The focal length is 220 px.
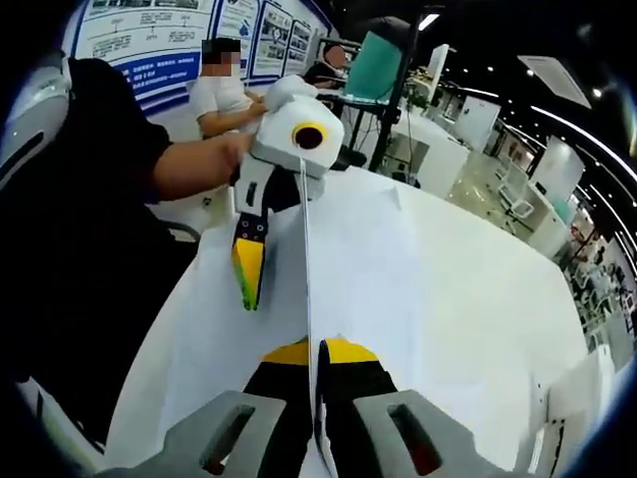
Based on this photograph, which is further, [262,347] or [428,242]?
[428,242]

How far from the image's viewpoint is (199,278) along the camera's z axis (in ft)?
0.721

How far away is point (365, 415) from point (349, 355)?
4.3cm

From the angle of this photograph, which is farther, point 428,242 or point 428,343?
point 428,242

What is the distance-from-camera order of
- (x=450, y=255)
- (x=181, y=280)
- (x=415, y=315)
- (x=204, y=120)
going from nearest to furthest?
(x=181, y=280)
(x=415, y=315)
(x=450, y=255)
(x=204, y=120)

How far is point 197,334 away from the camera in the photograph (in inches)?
6.91

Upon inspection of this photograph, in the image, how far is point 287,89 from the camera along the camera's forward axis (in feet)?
0.512

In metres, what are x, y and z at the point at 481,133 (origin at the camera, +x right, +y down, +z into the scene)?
(1.710, -1.129, 1.565)

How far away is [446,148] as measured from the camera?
4.894 ft

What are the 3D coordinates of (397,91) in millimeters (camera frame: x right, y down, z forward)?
(279, -525, 590)

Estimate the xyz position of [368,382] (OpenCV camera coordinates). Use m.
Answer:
(0.018, 0.053, 0.064)

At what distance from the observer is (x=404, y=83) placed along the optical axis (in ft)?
1.856

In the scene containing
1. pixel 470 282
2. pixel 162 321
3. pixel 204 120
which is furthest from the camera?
pixel 204 120

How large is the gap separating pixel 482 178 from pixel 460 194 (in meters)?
1.784

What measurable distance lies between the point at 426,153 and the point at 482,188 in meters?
2.868

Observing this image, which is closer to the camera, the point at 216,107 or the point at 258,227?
the point at 258,227

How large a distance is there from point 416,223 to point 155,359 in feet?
1.482

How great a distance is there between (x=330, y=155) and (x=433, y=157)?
1.853 metres

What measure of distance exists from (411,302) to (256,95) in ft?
4.817

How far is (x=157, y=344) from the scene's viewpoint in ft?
0.502

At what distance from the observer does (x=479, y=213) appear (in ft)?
8.176

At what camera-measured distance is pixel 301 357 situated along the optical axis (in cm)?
8.7

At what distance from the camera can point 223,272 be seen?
0.230 m
